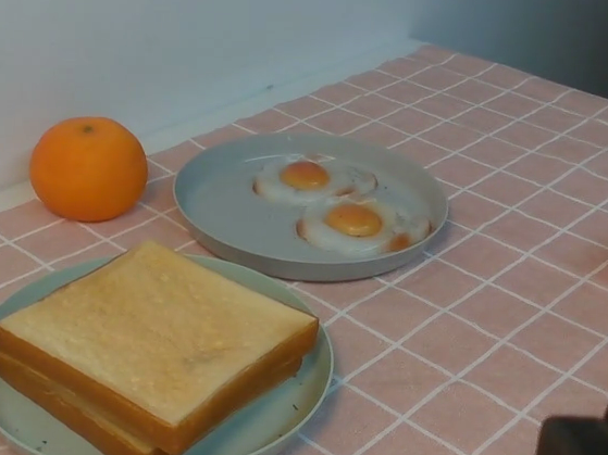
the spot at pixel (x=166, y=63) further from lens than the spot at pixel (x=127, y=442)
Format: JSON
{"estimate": true}
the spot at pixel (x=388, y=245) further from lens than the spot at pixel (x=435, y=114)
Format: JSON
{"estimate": false}
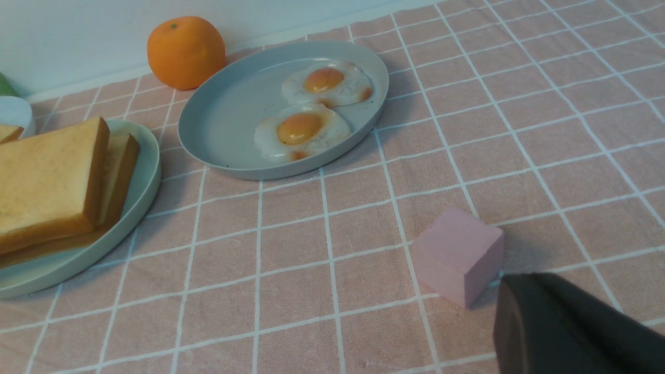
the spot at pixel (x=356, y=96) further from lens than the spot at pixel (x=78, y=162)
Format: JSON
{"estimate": true}
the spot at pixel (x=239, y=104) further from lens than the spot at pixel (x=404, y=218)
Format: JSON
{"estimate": true}
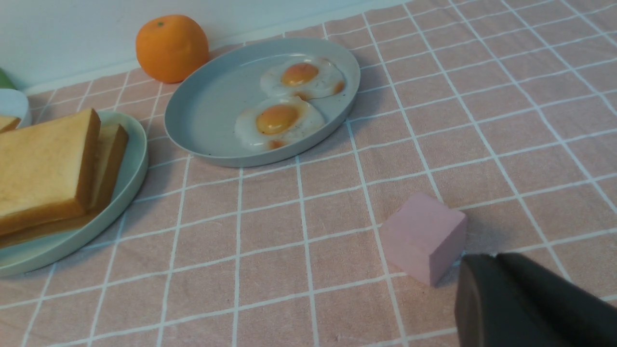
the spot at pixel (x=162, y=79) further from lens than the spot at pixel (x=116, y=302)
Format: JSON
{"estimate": true}
